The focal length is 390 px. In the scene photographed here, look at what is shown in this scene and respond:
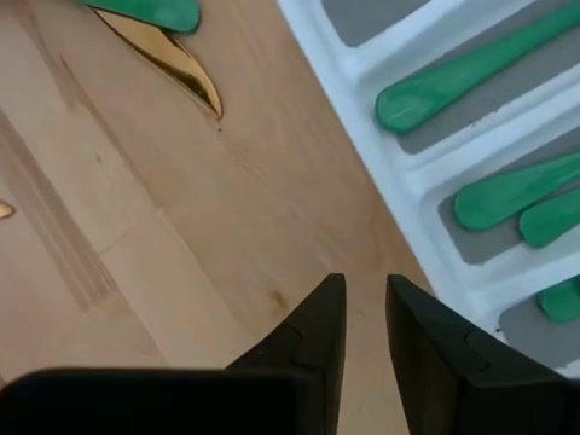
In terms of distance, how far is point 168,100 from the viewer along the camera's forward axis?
0.701 ft

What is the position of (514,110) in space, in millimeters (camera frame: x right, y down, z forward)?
(101, -48, 167)

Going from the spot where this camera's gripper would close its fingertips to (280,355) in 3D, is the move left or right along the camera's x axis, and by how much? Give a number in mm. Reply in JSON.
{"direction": "left", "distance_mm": 23}

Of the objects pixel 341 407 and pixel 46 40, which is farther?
pixel 46 40

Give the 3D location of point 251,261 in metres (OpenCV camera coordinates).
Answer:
(-0.019, 0.023, 0.204)

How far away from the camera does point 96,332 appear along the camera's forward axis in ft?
0.747

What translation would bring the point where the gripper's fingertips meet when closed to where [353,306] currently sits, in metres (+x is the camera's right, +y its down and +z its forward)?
(0.010, 0.024, 0.084)

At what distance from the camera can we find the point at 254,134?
0.202 m

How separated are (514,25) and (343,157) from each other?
9.6 centimetres

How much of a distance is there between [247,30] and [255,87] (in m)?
0.029

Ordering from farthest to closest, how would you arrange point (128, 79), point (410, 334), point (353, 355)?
point (128, 79), point (353, 355), point (410, 334)

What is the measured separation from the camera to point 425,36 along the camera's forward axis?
0.164 m

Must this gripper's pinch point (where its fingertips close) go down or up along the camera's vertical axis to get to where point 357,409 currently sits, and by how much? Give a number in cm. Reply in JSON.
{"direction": "down", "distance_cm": 7.6}

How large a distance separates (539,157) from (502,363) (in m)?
0.141

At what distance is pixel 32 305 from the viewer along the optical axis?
9.35 inches

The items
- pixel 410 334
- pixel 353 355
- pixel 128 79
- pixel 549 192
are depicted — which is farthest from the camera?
pixel 128 79

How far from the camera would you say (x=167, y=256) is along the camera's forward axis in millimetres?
216

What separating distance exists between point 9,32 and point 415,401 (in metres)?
0.281

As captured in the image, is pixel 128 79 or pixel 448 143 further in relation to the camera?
pixel 128 79

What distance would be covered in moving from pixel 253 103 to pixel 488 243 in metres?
0.133

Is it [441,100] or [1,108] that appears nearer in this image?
[441,100]

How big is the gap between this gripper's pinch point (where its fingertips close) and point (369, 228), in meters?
0.084

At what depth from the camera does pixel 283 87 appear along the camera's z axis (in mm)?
198

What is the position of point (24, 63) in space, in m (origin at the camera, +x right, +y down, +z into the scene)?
(-0.148, -0.086, 0.235)

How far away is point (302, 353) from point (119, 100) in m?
0.203

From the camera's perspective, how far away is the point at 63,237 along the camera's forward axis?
9.11 inches

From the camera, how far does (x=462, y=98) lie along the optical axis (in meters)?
0.173
